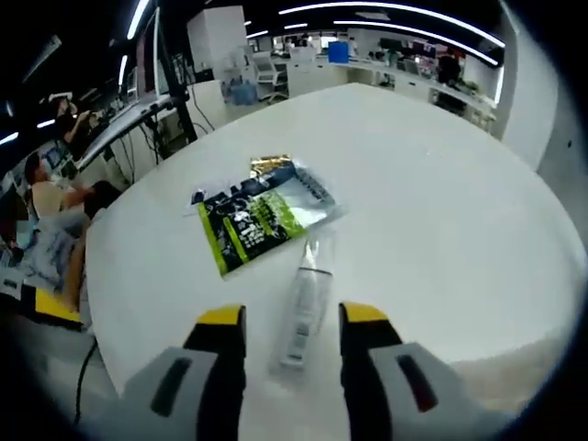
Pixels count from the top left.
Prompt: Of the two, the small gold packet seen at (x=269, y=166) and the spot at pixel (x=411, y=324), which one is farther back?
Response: The small gold packet seen at (x=269, y=166) is the more distant one.

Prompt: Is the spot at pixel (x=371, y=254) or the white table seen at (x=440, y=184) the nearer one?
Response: the spot at pixel (x=371, y=254)

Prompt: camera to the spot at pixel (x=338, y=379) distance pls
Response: It's roughly 103 mm from the lens.

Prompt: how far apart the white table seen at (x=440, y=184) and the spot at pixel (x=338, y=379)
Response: 290 mm or so.

